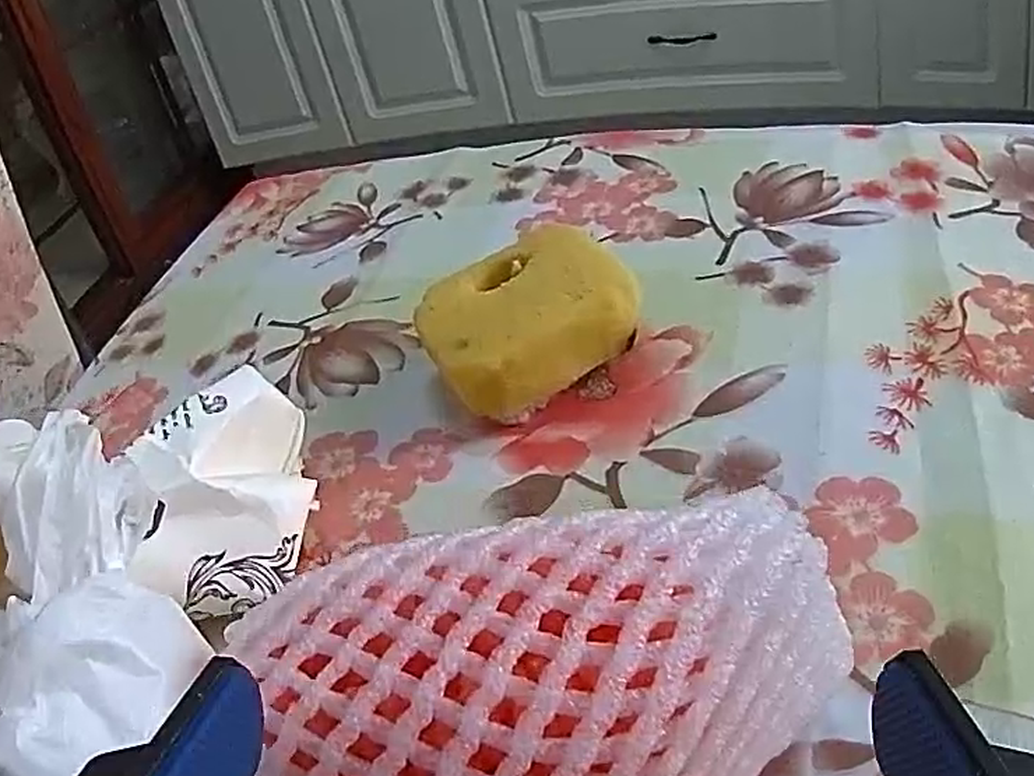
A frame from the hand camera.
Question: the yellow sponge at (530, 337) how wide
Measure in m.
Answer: about 0.068m

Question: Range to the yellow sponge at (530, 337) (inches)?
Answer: about 10.3in

